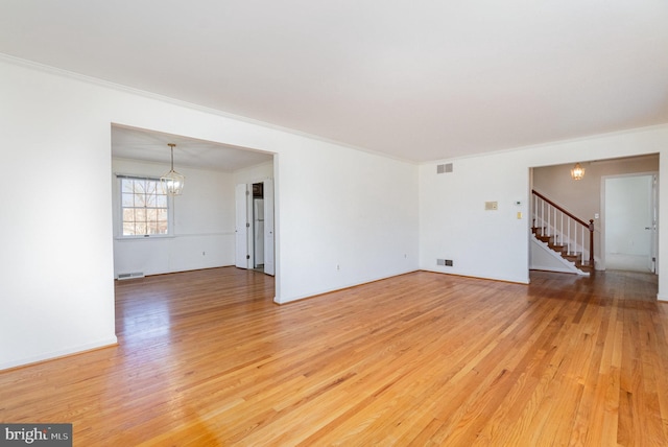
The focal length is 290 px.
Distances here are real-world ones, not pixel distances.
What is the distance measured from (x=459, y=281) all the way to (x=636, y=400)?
12.8 ft

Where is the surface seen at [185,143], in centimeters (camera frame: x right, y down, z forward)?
(-255, -137, 499)

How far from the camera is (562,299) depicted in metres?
4.61

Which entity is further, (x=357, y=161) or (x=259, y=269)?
(x=259, y=269)

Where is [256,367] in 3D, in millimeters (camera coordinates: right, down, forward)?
(-677, 1250, 2539)

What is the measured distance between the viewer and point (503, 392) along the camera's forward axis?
217 cm

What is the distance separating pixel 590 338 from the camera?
3.08 m

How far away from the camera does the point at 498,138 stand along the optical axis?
16.3 ft

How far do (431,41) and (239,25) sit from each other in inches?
56.2

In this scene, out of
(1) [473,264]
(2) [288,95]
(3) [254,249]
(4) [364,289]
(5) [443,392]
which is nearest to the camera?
(5) [443,392]

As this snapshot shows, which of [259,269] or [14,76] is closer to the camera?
[14,76]

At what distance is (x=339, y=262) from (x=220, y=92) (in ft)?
10.7

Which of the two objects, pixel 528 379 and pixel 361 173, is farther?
pixel 361 173

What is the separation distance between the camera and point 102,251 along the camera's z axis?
2926mm

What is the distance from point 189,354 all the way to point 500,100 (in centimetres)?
428

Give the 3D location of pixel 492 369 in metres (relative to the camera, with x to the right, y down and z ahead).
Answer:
(1.35, 1.25, 2.50)

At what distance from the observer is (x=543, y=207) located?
766cm

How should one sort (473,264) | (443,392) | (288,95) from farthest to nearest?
1. (473,264)
2. (288,95)
3. (443,392)

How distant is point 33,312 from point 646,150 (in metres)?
7.92

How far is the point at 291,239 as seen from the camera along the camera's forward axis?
4.53 meters

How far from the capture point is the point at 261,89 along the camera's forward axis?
307 cm

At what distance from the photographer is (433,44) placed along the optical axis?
228 cm

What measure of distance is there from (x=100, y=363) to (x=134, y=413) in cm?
99
